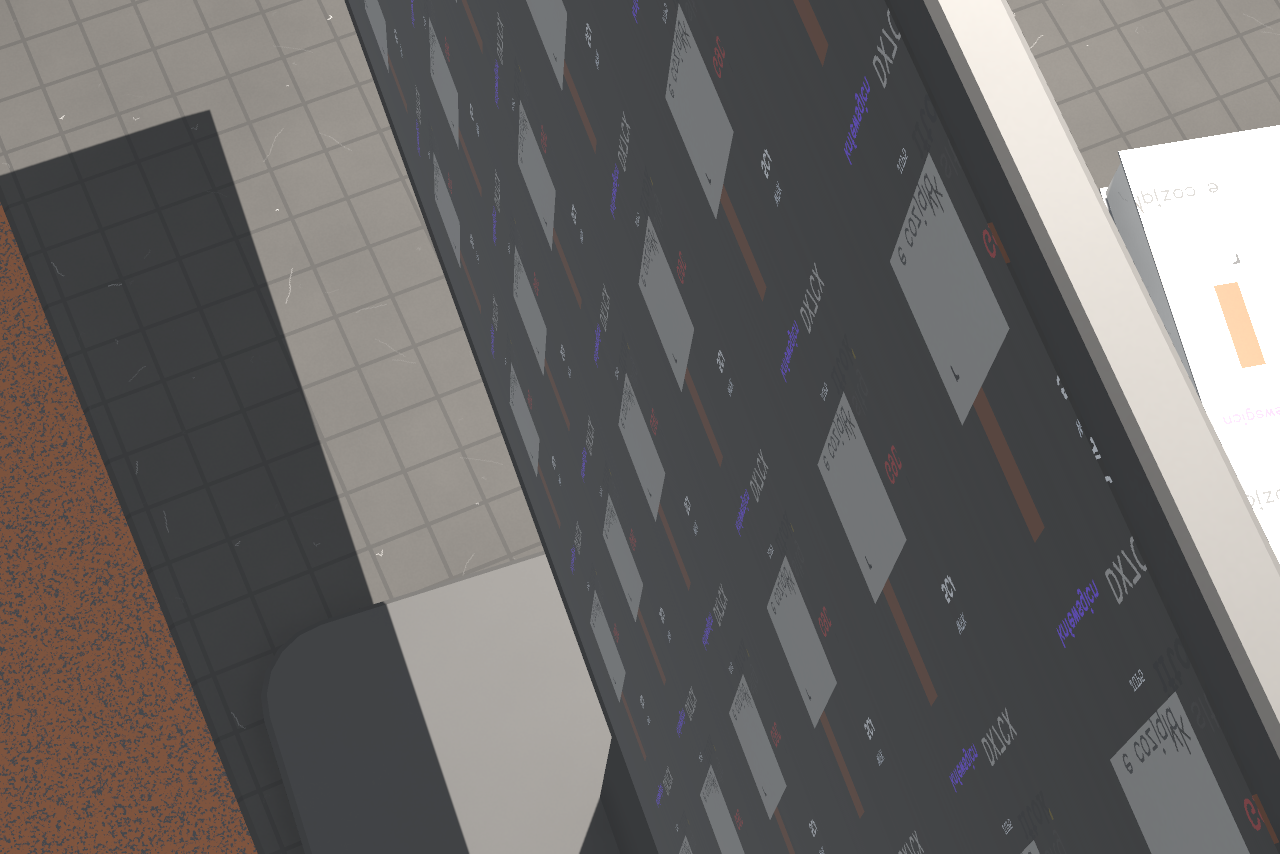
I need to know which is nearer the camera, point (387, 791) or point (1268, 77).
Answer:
point (387, 791)
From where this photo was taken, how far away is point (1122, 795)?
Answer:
24.3 centimeters
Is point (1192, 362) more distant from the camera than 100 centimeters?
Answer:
no
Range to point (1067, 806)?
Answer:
26.1 centimeters
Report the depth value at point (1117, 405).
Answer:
21.6 centimeters
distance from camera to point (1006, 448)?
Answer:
24.6 centimeters
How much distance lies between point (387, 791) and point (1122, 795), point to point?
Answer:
49.8 centimeters
